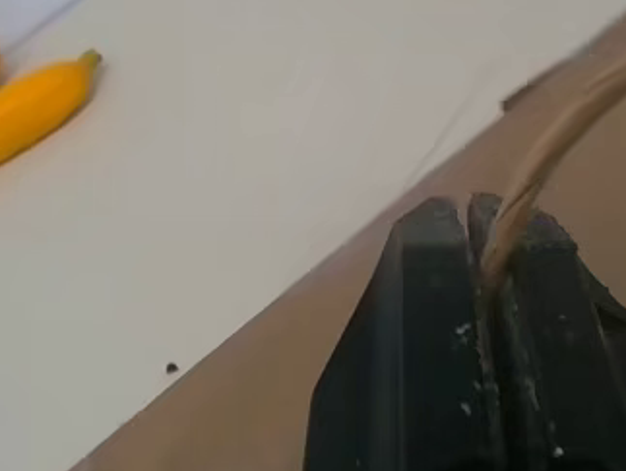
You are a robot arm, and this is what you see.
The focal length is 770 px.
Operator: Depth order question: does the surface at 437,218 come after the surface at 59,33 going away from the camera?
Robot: nope
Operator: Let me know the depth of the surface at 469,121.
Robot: roughly 353 mm
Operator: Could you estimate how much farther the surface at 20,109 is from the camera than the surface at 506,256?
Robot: roughly 407 mm
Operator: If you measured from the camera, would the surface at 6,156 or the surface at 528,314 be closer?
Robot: the surface at 528,314
